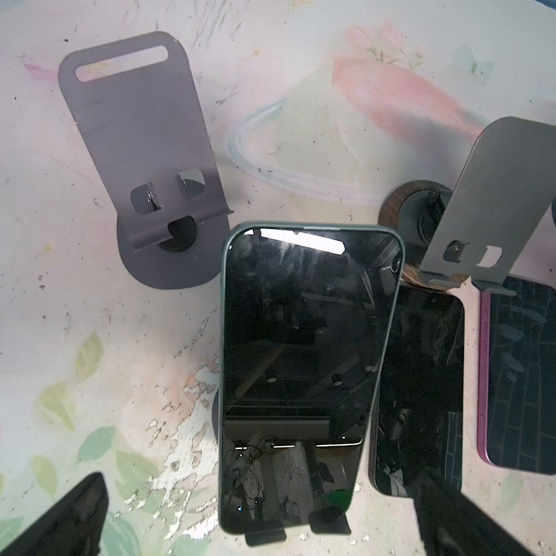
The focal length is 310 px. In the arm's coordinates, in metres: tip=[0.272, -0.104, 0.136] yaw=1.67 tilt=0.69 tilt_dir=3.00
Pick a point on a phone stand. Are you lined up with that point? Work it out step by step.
Phone stand: pixel (136, 112)
Going straight down, the gripper lands at: (236, 450)
Error right in the picture ≈ -0.050 m
Error up in the picture ≈ 0.147 m
Picture right, in the arm's axes = (cos(yaw), sin(yaw)) = (cos(1.67), sin(1.67)) = (-0.099, 0.995)
Picture up, in the arm's axes = (-sin(yaw), cos(yaw)) = (-0.995, -0.099)
Move = error right × picture right + error up × picture up = -0.050 × (-0.099, 0.995) + 0.147 × (-0.995, -0.099) = (-0.141, -0.064) m
Goal = tip + move = (0.272, -0.104) + (-0.141, -0.064) = (0.131, -0.168) m
Length of the move = √((-0.141)² + (-0.064)²) = 0.155 m
Lined up (within 0.02 m)? 0.155 ≥ 0.02, so no
